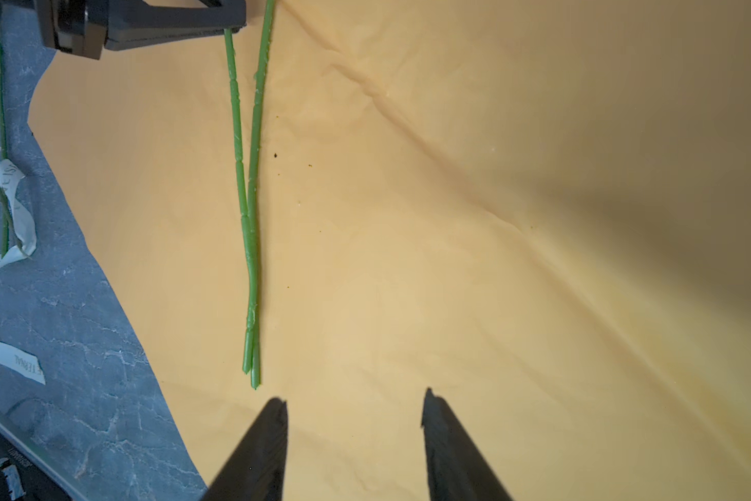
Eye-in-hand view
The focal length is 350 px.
(1) Should a person facing the camera turn left to look at the stem @ [258, 112]?
Solution: no
(2) Turned upside down by a half turn, would the image show the stem @ [258, 112] in its right half?
Solution: yes
